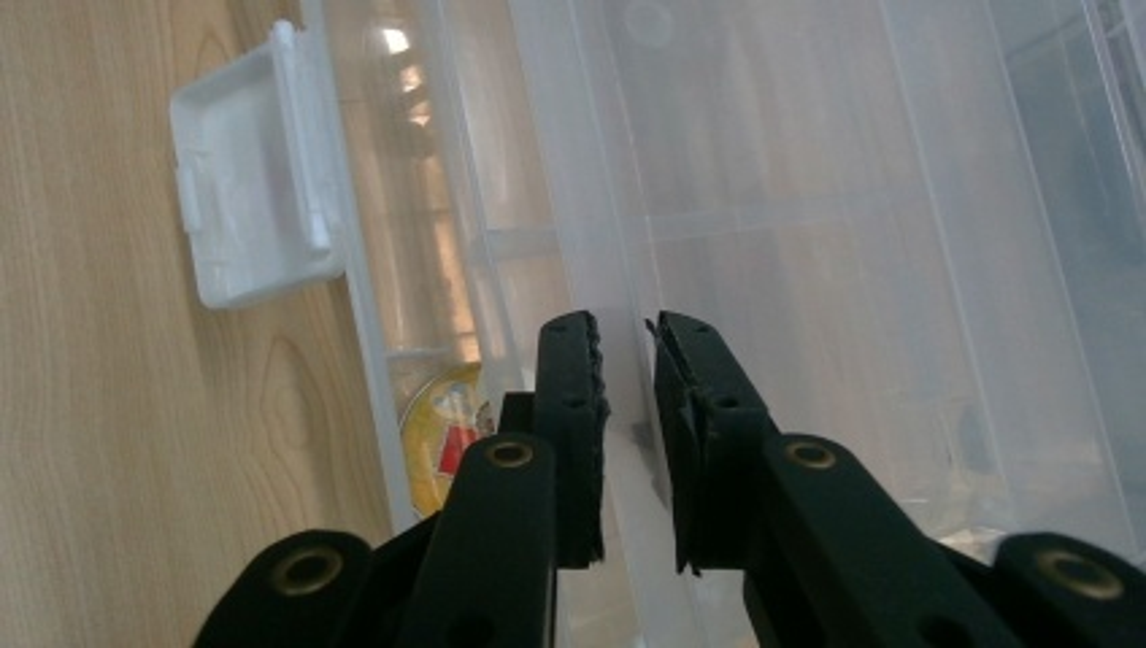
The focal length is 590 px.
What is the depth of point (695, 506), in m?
0.08
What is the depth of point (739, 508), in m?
0.08
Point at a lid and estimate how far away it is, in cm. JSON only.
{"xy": [252, 128], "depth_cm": 16.7}
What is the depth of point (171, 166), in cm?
22.4
